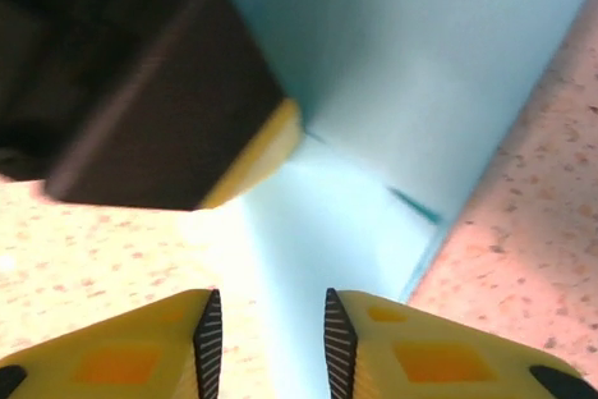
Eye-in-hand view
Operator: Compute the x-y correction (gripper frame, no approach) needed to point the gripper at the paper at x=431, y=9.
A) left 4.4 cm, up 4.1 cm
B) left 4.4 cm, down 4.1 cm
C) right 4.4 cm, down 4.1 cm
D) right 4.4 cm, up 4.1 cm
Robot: D
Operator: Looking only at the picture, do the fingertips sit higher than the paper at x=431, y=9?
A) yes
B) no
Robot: B
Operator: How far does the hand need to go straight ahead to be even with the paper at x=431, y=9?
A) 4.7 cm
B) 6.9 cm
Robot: B
